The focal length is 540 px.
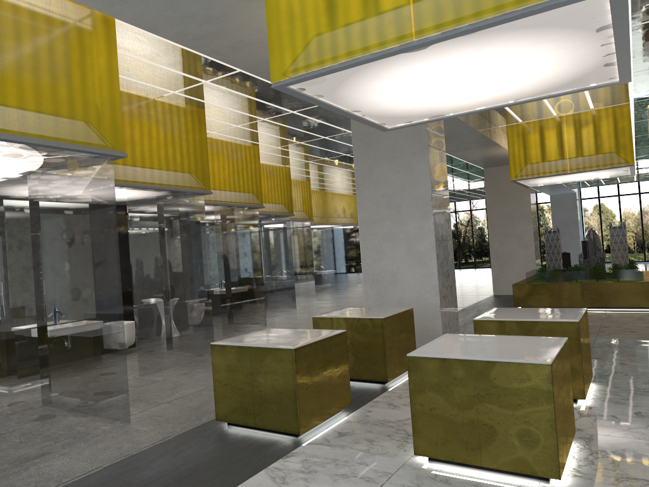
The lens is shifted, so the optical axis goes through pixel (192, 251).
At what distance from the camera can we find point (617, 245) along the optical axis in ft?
58.3

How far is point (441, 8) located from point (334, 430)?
4934mm

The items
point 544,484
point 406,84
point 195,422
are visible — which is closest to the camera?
point 544,484

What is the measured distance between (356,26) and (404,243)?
7.23 meters

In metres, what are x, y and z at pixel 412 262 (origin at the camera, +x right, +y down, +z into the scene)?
(4.67, 0.24, 11.53)

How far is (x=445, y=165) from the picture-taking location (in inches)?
480

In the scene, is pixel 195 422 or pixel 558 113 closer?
pixel 195 422

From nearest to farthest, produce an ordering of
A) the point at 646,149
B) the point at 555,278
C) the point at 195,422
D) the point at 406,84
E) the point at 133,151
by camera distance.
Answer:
the point at 406,84 < the point at 195,422 < the point at 133,151 < the point at 555,278 < the point at 646,149

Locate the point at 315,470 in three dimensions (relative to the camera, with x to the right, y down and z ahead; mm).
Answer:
(1286, 2300, 5697)

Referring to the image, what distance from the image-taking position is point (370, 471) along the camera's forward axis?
5.57 m

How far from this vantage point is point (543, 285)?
17.0m

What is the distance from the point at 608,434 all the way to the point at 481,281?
91.0ft

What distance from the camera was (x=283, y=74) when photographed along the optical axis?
5.85 m

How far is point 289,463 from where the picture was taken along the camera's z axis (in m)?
5.93

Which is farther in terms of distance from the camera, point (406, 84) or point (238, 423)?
point (238, 423)

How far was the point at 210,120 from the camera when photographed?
1407cm

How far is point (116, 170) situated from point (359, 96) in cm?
544

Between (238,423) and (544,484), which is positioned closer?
(544,484)

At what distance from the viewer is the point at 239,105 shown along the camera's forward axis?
12.9 meters

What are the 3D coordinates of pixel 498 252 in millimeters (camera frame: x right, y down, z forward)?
(12806, 40, 22681)

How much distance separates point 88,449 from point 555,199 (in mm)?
44017

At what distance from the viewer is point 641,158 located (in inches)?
1060

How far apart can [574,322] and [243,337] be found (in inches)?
174
